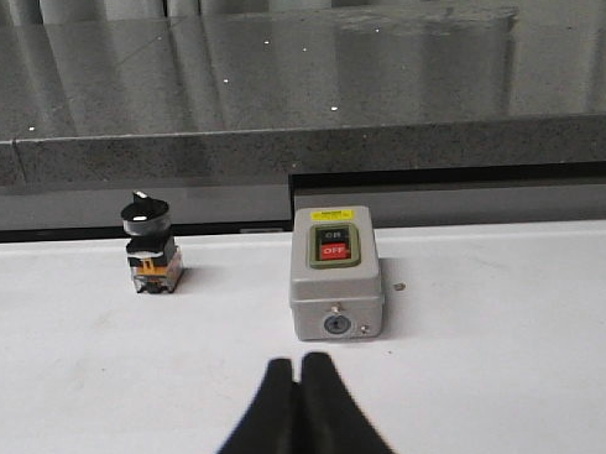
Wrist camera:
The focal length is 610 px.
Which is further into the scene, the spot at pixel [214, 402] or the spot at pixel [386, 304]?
the spot at pixel [386, 304]
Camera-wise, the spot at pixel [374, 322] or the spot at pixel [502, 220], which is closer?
the spot at pixel [374, 322]
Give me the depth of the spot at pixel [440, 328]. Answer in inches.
16 inches
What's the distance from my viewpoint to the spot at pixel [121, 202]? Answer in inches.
21 inches
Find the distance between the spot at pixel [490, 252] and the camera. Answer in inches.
19 inches
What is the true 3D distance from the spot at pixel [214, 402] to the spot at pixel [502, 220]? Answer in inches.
12 inches
